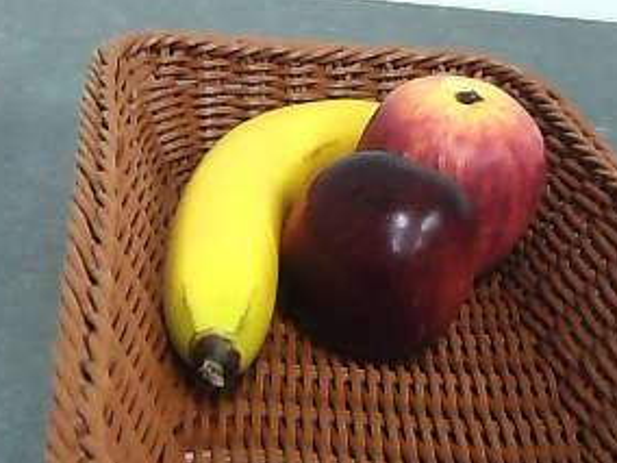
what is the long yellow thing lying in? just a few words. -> a brown wicker basket
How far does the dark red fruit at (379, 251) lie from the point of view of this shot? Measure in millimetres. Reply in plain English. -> Relative to the camera, the dark red fruit at (379, 251) sits at a depth of 305 mm.
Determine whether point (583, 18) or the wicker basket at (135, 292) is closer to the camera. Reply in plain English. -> In the depth comparison of point (583, 18) and the wicker basket at (135, 292), the closer one is the wicker basket at (135, 292).
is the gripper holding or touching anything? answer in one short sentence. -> no gripper is visible in the photo, and nothing is seen being held.
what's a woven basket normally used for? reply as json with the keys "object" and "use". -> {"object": "woven basket", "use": "holding or carrying things"}
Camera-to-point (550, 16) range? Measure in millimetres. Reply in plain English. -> In this image, the depth of point (550, 16) is roughly 758 mm.
